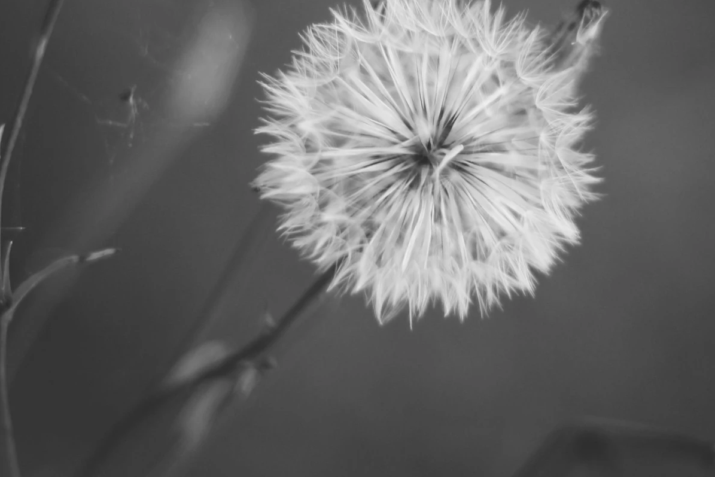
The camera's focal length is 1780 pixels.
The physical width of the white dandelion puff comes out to 2.5 cm.
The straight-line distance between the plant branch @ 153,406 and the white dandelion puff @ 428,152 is 2.8 cm.
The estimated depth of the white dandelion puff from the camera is 13.6 cm.
